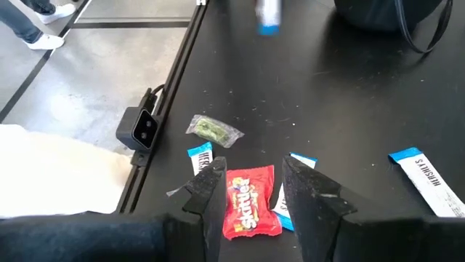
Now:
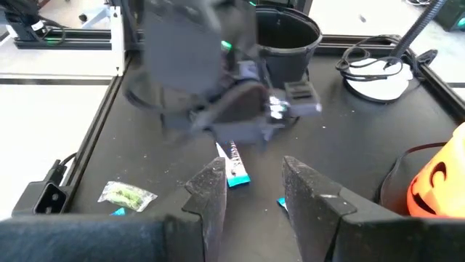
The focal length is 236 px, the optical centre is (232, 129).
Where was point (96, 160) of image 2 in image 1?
[182, 92]
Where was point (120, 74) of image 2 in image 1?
[203, 3]
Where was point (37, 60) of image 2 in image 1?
out of view
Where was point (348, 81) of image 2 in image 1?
out of view
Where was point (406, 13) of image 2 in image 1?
out of view
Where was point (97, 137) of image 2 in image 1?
[183, 69]
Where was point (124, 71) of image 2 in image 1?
[207, 1]
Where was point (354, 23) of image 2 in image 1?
out of view
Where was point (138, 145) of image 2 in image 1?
[223, 79]
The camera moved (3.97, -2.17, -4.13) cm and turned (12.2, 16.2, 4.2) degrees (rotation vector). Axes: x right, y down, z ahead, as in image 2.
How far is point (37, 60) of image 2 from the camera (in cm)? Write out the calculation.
In image 1: out of view, so can't triangulate
Estimated depth ~ 55.1 cm
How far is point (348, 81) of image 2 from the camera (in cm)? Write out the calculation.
In image 1: out of view, so can't triangulate
Estimated depth ~ 51.9 cm
